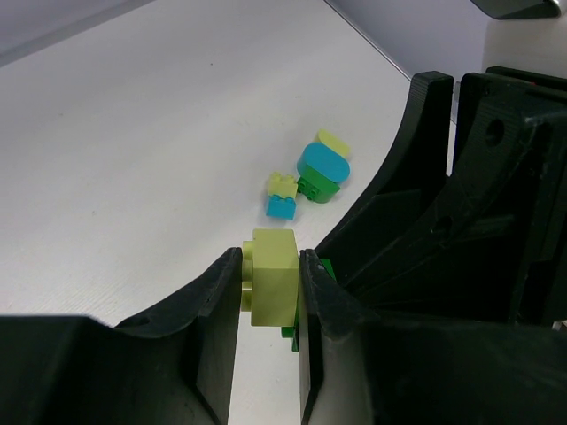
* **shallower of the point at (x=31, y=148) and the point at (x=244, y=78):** The point at (x=31, y=148)
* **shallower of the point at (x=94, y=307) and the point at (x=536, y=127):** The point at (x=536, y=127)
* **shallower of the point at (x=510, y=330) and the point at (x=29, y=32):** The point at (x=510, y=330)
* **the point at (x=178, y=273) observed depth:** 0.368 m
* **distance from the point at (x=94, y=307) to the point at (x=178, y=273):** 0.086 m
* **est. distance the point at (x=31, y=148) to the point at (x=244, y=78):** 0.270 m
